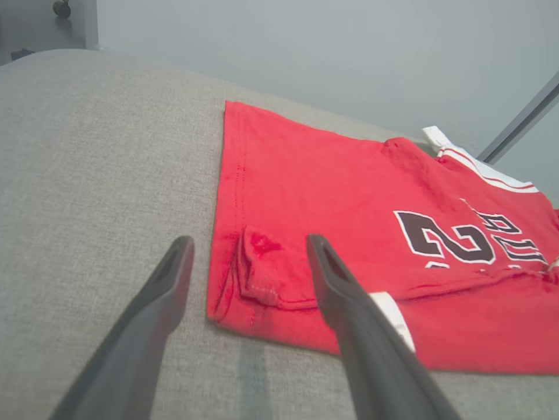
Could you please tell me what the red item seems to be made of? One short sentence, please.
It seems to be made of soft fabric.
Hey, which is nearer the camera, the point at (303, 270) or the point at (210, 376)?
point at (210, 376)
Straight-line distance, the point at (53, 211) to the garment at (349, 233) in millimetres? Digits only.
183
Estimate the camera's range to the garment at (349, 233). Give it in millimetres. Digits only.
203
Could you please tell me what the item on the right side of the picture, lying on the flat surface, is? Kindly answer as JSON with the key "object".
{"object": "red sports jersey"}
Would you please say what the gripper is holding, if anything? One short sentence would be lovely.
The gripper does not appear to be holding anything, as its fingers are open.
